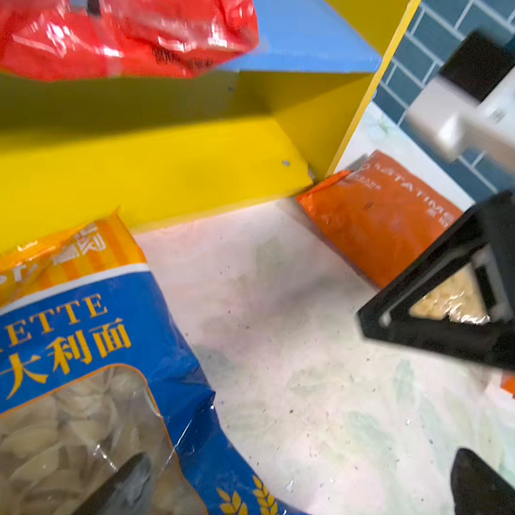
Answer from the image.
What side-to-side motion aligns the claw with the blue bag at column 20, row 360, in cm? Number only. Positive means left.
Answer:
12.5
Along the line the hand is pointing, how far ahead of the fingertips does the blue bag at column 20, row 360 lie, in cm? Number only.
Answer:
5.7
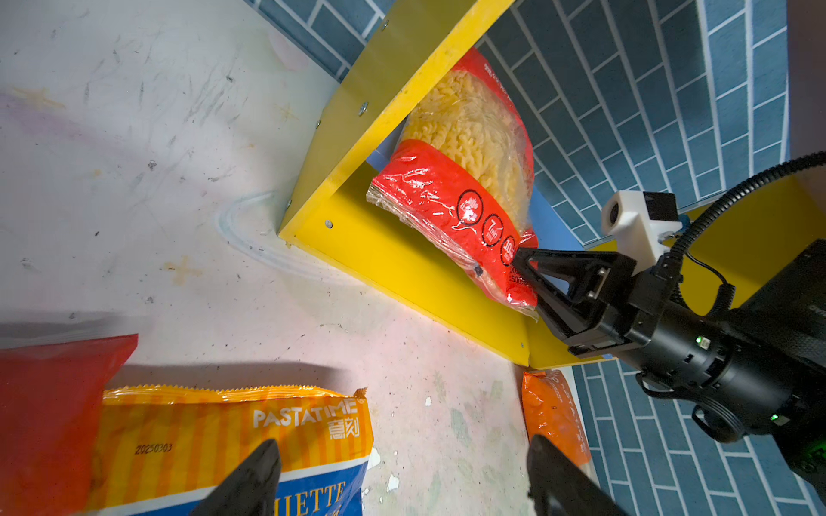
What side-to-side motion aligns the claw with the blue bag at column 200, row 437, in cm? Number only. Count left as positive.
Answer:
12.1
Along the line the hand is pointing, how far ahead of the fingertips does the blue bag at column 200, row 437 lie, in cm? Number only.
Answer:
5.8
